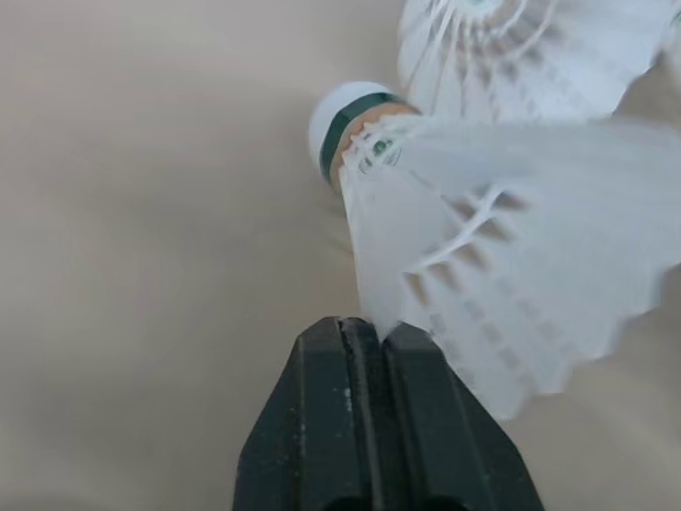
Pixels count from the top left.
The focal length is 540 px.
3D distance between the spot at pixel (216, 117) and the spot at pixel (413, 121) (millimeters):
57
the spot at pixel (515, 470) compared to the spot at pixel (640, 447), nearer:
spot at pixel (515, 470)
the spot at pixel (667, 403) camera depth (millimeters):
107
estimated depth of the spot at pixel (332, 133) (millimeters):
128
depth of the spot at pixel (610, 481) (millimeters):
97
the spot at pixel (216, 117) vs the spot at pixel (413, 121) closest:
spot at pixel (413, 121)
